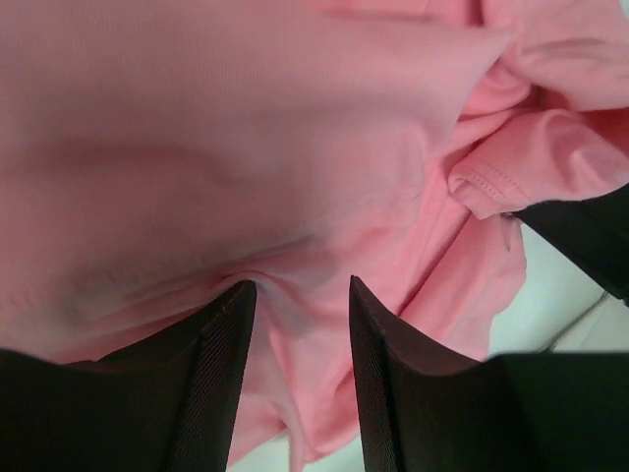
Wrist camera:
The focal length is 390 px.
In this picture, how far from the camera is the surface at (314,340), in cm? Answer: About 18.3 cm
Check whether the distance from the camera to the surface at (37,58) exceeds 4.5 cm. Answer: Yes
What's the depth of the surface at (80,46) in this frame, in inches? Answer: About 3.4 in
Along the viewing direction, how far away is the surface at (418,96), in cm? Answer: About 15.2 cm
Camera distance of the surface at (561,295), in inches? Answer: About 17.9 in
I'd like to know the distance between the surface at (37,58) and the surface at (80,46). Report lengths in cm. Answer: About 0.9 cm
